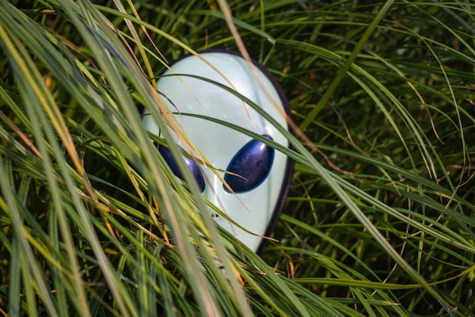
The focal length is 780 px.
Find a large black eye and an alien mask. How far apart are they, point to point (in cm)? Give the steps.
Large black eye: at (249, 166), depth ≈ 85.1 cm
Alien mask: at (230, 142), depth ≈ 85.4 cm
Gap in the image plane ≈ 3.4 cm
Depth gap = 85.4 − 85.1 = 0.3 cm
Straight-line distance = √(gap in the image plane² + depth gap²) = √(3.4² + 0.3²) = 3.4 cm
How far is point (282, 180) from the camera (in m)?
0.869
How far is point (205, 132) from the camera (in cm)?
85.0
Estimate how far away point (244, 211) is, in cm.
85.2
